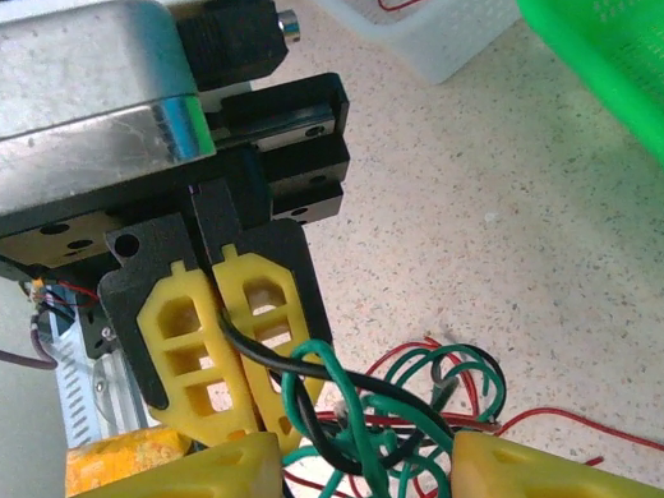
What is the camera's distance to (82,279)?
1.600 feet

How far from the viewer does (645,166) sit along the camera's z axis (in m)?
0.331

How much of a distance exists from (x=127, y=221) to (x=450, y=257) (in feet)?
0.893

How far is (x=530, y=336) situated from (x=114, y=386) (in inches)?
14.55

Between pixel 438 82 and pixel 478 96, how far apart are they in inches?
1.48

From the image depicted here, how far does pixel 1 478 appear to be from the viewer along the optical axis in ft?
1.597

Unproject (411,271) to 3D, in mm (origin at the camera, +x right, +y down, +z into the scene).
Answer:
(61, 17, 378)

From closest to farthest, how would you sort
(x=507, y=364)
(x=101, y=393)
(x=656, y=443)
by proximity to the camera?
(x=656, y=443), (x=507, y=364), (x=101, y=393)

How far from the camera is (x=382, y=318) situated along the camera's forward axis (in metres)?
0.373

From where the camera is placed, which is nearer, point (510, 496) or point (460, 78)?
point (510, 496)

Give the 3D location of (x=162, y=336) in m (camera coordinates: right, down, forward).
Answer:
(-0.044, 0.023, 0.131)

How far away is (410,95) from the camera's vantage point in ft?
1.475

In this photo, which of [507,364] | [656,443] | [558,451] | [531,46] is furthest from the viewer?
[531,46]

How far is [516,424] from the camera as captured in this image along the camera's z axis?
0.991 feet

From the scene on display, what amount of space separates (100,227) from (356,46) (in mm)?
428

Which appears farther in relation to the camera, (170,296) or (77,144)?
(170,296)

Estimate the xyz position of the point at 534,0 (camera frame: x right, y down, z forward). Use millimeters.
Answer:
(126, -154, 308)

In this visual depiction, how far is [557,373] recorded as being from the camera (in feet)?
0.995

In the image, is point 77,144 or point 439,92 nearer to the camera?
point 77,144

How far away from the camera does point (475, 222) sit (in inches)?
14.60

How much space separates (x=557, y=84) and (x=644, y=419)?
0.254 metres

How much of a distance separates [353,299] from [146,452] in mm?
197

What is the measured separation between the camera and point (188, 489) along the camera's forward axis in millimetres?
71
